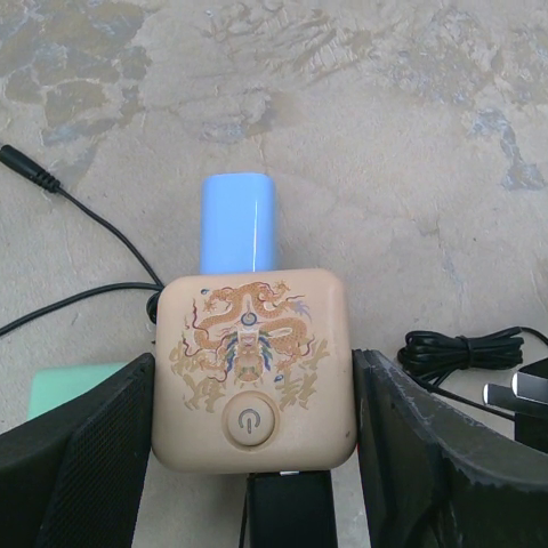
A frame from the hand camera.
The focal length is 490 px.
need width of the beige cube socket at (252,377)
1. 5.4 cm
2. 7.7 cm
1
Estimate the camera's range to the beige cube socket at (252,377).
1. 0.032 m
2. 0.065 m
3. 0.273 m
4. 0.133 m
4
